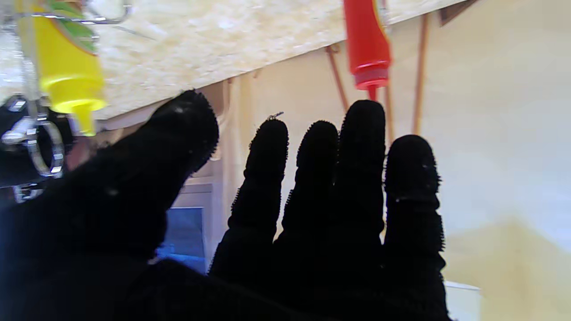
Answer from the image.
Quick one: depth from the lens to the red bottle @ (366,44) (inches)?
10.2 in
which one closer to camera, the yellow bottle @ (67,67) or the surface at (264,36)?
The yellow bottle @ (67,67)
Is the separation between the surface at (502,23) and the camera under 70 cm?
Yes
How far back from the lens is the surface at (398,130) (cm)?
44.2 cm
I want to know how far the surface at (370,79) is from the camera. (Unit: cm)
26.3 cm
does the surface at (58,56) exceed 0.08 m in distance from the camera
Yes
